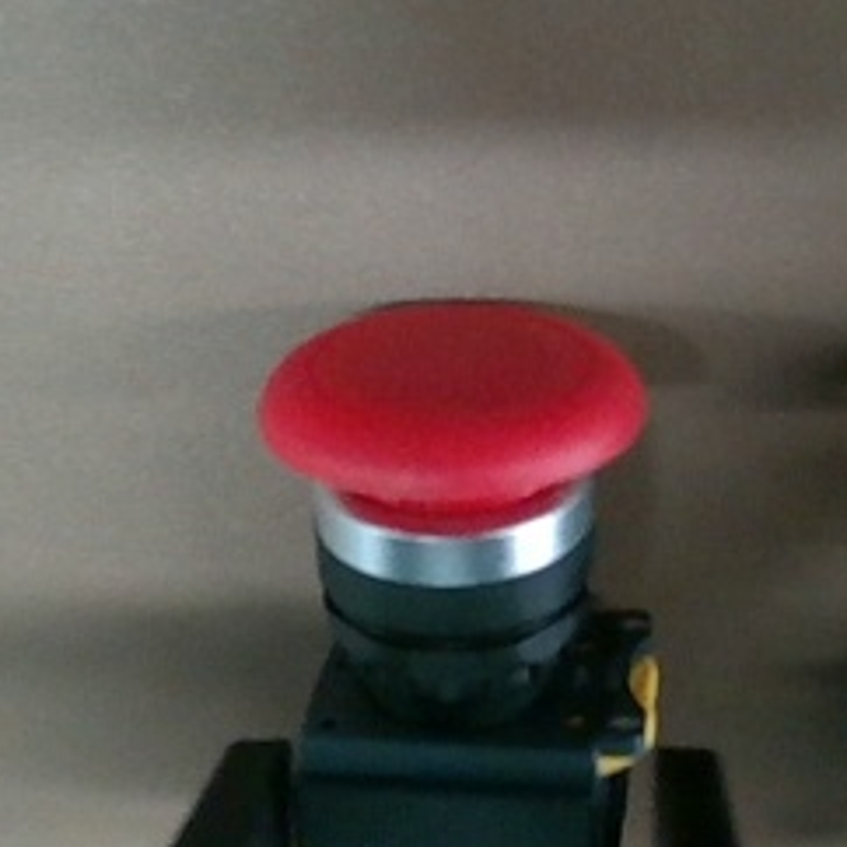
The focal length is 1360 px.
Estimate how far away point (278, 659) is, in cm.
17.2
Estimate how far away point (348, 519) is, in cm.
13.3
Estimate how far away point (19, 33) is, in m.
0.149
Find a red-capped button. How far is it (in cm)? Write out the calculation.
Location: (446, 414)
Endpoints: (260, 416), (645, 416)
Apparent size = 645 - 260 = 385 px
Physical size: about 3.8 cm
Distance from the camera = focal length * physical size / apparent size = 1360 * 3.8 / 385 = 13.4 cm
